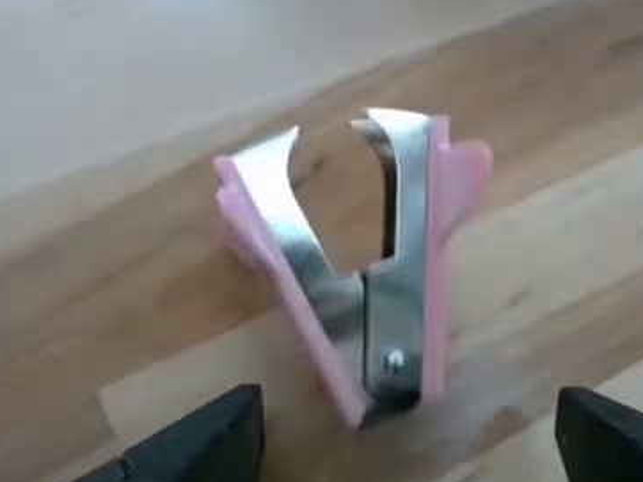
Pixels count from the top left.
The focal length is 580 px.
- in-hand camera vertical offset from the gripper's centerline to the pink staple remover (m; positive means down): -0.022
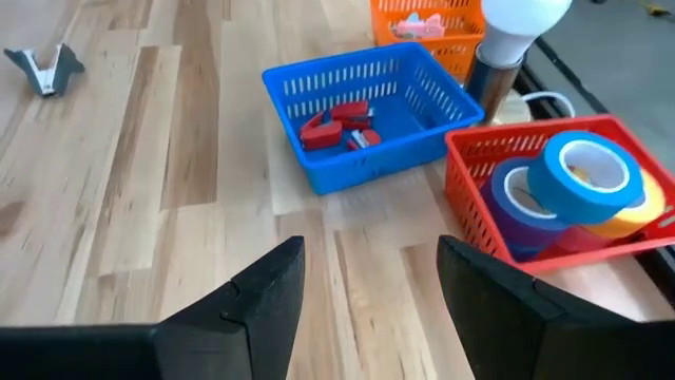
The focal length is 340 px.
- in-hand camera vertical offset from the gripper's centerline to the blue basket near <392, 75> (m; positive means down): -0.043
